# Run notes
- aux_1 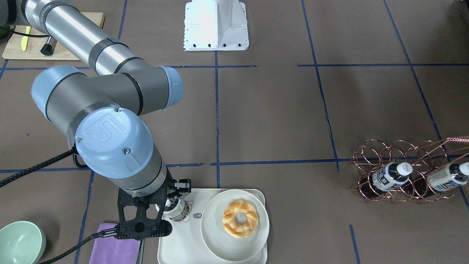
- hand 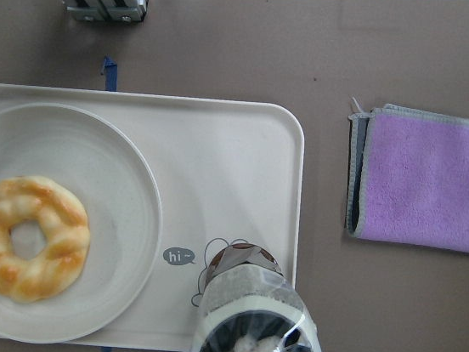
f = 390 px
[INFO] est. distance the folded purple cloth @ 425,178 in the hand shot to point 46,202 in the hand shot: 12.8 inches.
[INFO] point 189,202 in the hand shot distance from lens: 13.9 inches.
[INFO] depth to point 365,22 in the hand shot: 14.4 inches.
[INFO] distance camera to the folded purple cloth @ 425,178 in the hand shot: 13.9 inches.
